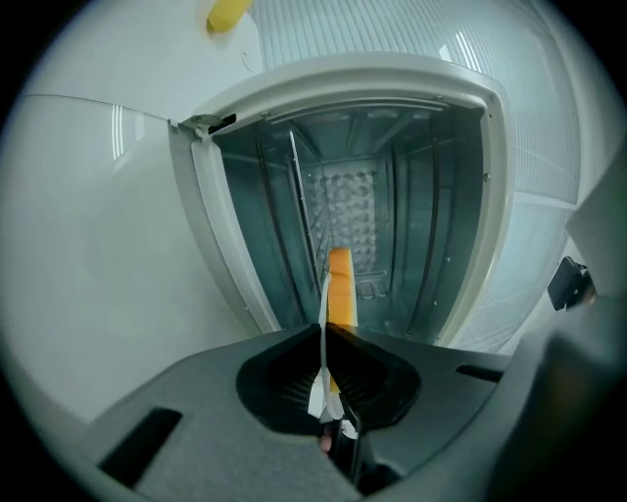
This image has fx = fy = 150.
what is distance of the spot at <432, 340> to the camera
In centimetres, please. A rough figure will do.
It's 17 cm away.
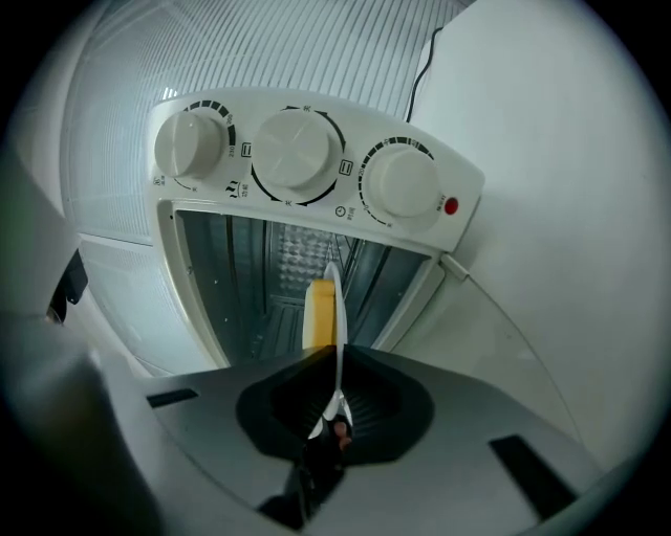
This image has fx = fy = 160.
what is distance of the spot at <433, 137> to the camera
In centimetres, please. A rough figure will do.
It's 7 cm away.
